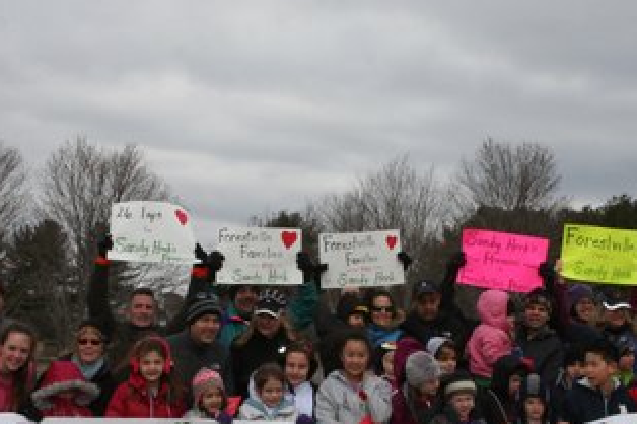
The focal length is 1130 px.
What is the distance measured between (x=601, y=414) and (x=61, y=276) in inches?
1376

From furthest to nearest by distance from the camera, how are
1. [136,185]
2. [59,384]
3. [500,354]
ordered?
[136,185] > [500,354] > [59,384]

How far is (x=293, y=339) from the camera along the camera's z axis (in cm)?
862

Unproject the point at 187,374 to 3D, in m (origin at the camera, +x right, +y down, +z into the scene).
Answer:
(-0.93, 1.16, 8.13)

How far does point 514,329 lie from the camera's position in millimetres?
9232

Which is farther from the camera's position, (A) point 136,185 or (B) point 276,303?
(A) point 136,185

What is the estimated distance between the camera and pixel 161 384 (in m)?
7.58

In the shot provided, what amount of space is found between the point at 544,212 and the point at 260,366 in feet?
136

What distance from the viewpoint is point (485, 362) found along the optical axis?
8744mm

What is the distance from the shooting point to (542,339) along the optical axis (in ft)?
28.1

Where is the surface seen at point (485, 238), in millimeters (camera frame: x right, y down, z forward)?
(1582, 250, 10595)

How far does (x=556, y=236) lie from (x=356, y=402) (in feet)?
132

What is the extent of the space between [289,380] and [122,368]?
3.76ft

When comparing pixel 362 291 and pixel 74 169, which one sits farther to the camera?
pixel 74 169

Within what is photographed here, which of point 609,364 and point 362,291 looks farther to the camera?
point 362,291

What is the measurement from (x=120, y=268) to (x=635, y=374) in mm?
35673

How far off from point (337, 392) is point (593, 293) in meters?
3.39

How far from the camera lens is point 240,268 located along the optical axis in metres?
10.4

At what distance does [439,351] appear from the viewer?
842 centimetres

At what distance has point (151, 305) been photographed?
339 inches

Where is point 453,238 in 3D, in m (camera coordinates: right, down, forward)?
(5.77, 1.13, 47.98)

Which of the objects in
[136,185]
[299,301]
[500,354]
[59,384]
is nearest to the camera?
[59,384]

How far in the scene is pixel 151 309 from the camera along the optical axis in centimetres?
859
